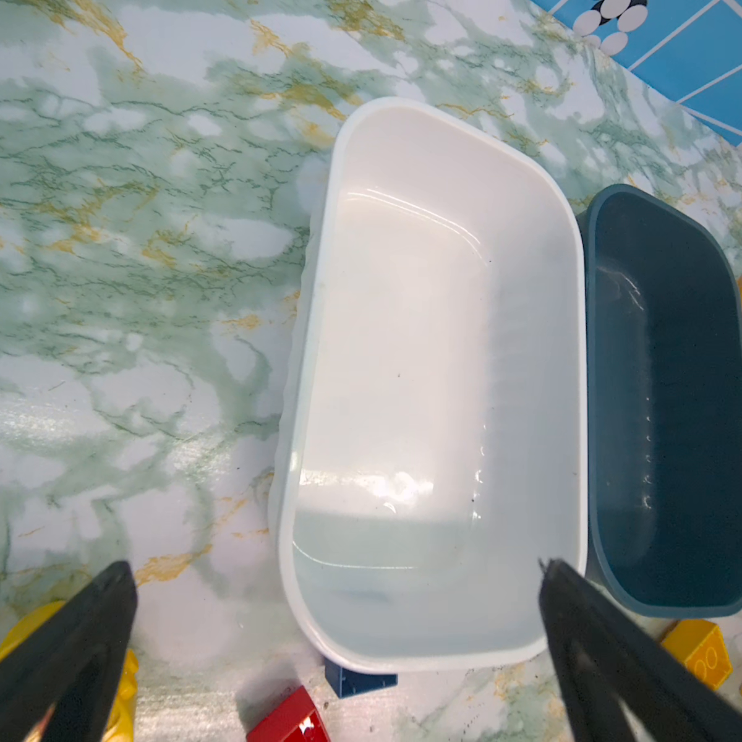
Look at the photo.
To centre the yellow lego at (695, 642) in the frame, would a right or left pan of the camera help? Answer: right
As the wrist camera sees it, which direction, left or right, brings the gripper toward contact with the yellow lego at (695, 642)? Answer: right
